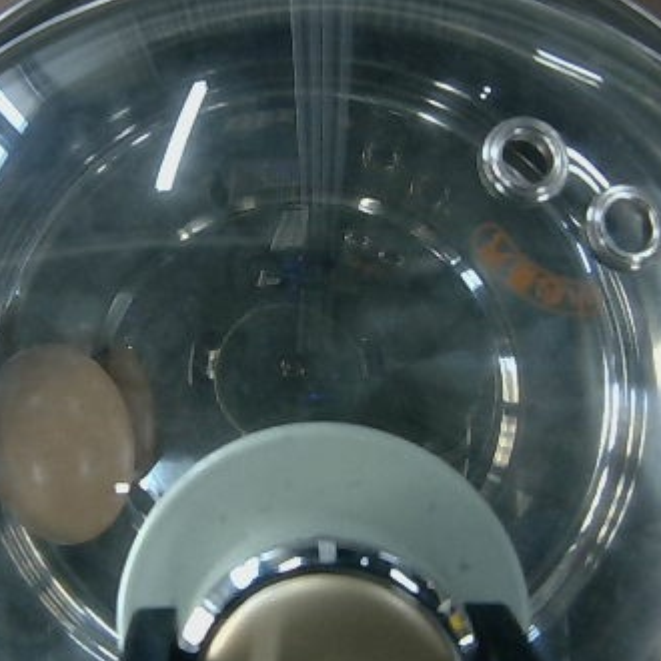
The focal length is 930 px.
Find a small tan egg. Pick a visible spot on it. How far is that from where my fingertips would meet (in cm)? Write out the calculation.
Where the fingertips would meet: pixel (319, 658), depth ≈ 16.0 cm
Small tan egg: pixel (55, 415), depth ≈ 26.0 cm
Forward = object depth - fingertip depth = 26.0 - 16.0 = 10.0 cm
Right of the fingertips ≈ -6.7 cm
Down from the fingertips ≈ -3.1 cm
Distance = √(forward² + right² + down²) = √(10.0² + (-6.7)² + (-3.1)²) = 12.4 cm
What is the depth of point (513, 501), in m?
0.29
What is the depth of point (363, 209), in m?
0.27
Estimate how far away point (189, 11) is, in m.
0.20
